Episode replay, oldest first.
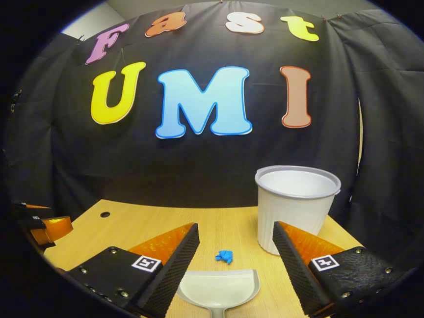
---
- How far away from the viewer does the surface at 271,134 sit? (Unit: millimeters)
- Roughly 459 millimeters.
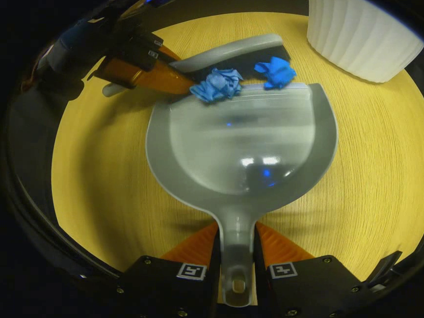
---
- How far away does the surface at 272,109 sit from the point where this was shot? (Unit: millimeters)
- Roughly 143 millimeters.
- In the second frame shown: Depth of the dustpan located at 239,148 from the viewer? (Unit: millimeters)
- Roughly 148 millimeters.
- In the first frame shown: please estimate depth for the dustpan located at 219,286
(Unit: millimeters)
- Roughly 209 millimeters.
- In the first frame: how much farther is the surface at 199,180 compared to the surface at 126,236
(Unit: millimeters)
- Roughly 144 millimeters.
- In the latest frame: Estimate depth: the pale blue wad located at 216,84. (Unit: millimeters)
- Roughly 144 millimeters.
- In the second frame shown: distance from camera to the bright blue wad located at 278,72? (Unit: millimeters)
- Roughly 132 millimeters.
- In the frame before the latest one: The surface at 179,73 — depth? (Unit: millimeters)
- Roughly 440 millimeters.
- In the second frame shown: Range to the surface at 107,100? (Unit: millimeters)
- Roughly 232 millimeters.
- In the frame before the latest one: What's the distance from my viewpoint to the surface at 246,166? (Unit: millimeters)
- Roughly 487 millimeters.
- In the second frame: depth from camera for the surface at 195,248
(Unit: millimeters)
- Roughly 97 millimeters.
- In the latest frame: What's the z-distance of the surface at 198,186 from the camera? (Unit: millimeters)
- Roughly 147 millimeters.
